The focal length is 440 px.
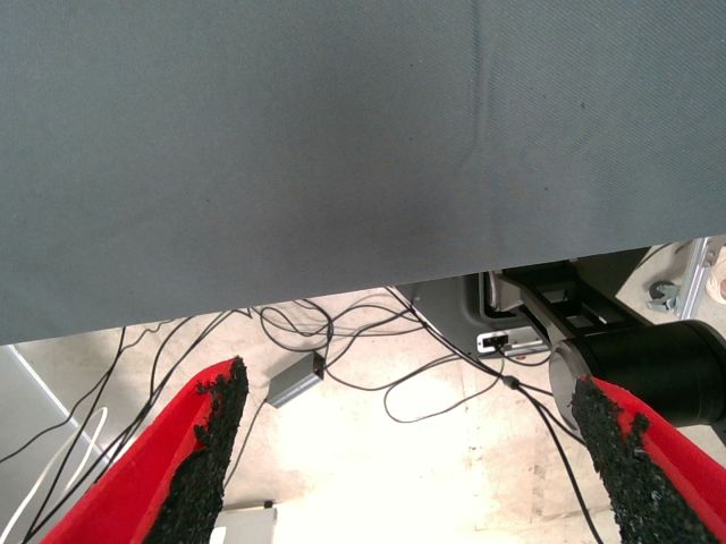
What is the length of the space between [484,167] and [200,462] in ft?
0.57

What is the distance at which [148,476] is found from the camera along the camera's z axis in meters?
0.06

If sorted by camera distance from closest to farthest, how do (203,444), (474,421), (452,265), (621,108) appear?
(203,444) < (621,108) < (452,265) < (474,421)

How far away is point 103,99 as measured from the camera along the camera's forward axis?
6.90 inches

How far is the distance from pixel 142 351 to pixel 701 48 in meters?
1.50

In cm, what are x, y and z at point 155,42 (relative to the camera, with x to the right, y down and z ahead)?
(-8.2, -8.9, 16.6)

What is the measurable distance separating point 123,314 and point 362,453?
1.70 metres

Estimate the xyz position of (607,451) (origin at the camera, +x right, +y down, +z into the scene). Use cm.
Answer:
(4.4, 3.3, 8.1)

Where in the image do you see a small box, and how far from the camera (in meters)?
(298,380), 1.427 meters

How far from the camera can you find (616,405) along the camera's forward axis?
80mm

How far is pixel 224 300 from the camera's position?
0.767 feet

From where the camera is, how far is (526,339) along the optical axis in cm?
101.7

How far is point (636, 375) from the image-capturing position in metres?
0.48

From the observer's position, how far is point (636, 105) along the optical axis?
19.0 cm

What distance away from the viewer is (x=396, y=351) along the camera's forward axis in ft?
4.86

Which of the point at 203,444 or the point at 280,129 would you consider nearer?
the point at 203,444

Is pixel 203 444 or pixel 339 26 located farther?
pixel 339 26

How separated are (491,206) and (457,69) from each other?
0.07m
